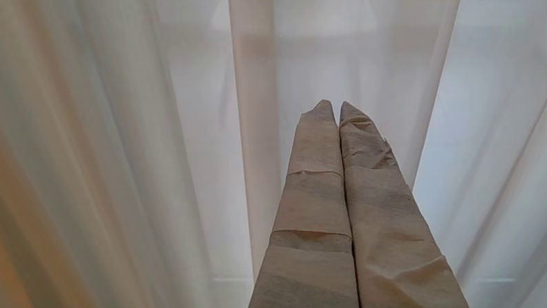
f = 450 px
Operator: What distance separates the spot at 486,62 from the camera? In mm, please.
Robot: 593 mm
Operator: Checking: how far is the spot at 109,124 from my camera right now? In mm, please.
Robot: 646 mm
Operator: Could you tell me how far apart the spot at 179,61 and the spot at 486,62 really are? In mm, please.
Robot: 415 mm
